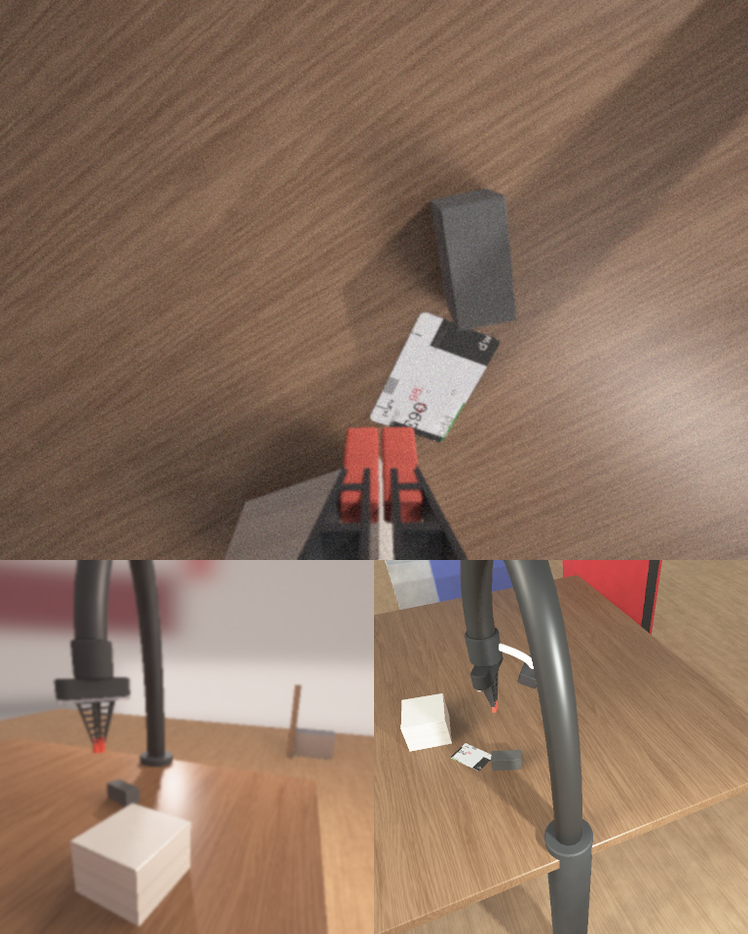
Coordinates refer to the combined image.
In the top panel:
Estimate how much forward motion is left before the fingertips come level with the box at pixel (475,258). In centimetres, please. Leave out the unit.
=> 8.3
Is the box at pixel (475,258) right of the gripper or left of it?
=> right
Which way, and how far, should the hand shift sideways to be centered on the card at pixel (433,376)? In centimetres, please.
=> 3.6 to the right
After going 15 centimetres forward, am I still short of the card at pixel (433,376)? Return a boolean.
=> false
